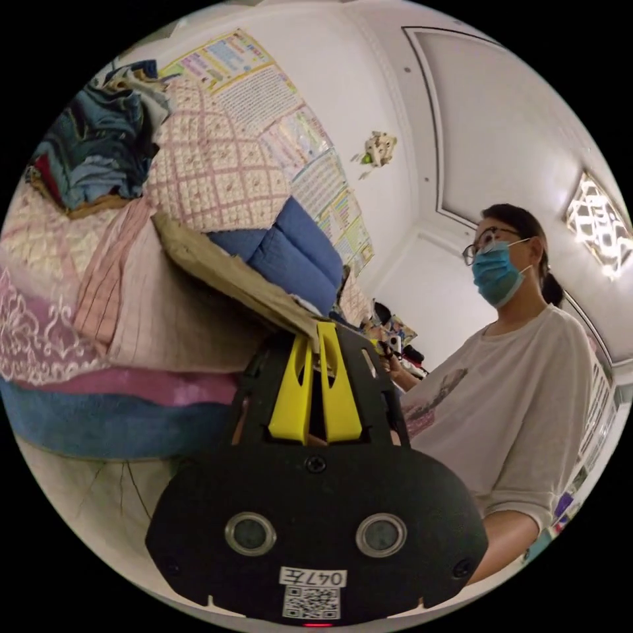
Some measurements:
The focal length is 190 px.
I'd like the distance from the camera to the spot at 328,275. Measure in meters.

2.68

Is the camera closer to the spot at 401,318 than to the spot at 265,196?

no

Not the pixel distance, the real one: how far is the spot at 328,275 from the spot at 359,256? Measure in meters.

1.90

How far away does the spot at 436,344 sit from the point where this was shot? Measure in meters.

4.44

